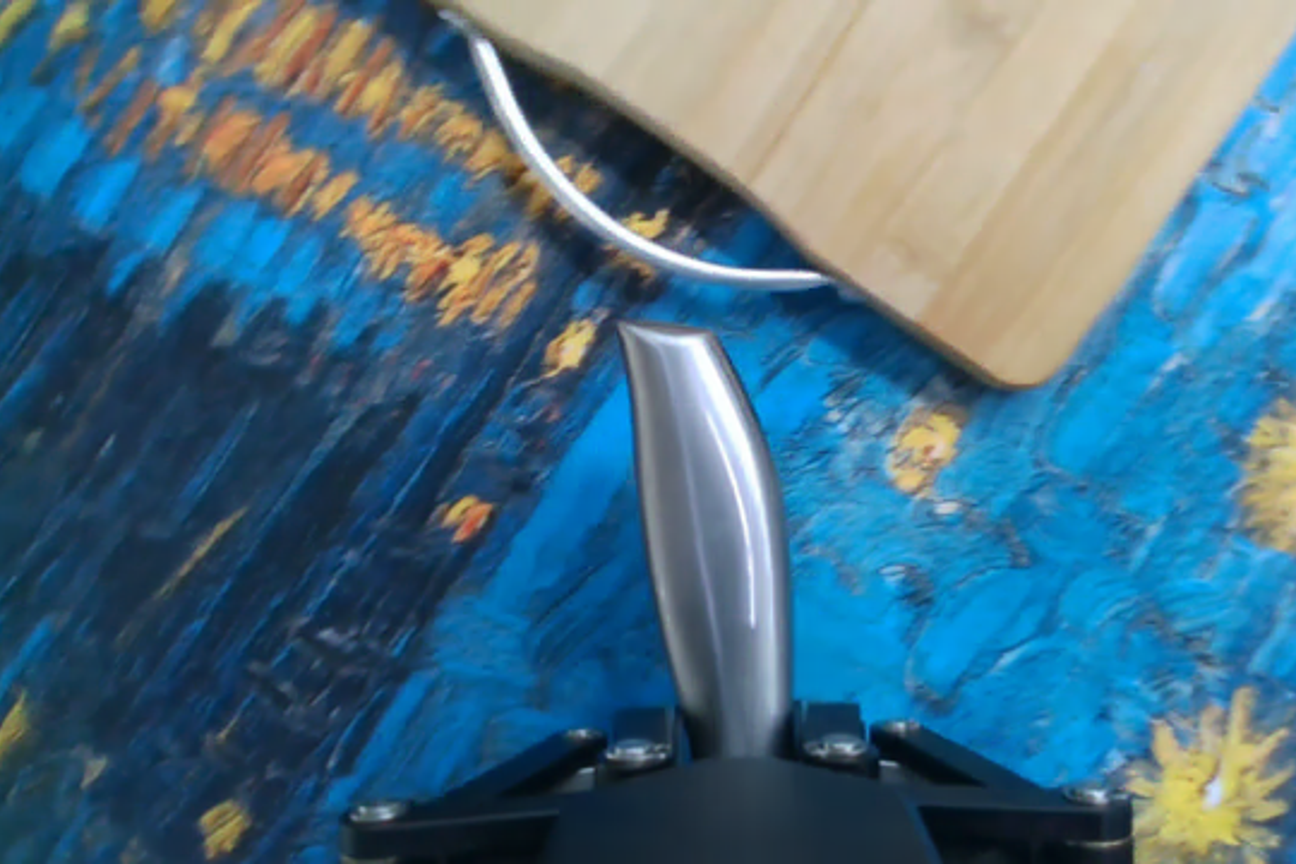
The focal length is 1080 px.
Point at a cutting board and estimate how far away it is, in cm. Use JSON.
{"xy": [968, 142], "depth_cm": 27.4}
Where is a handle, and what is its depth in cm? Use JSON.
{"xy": [711, 495], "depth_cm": 16.3}
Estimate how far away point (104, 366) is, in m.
0.289
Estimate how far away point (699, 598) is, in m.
0.160
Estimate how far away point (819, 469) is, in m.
0.291
